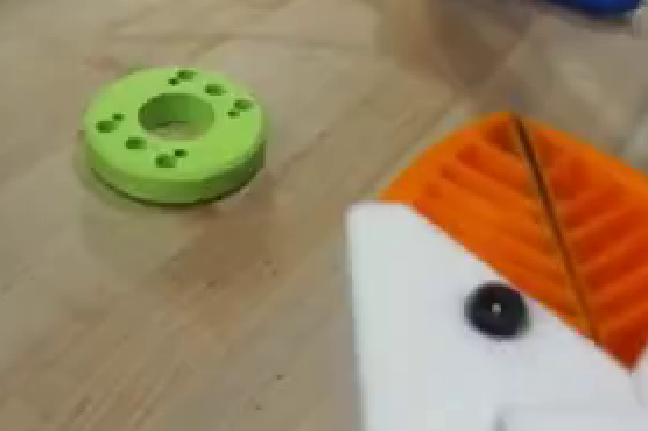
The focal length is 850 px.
What distance is the bright green disc from the camera at? Use cm. Return JSON.
Answer: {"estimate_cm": 43.8}
the bright green disc how wide
Use cm. Return JSON.
Answer: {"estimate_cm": 8.5}
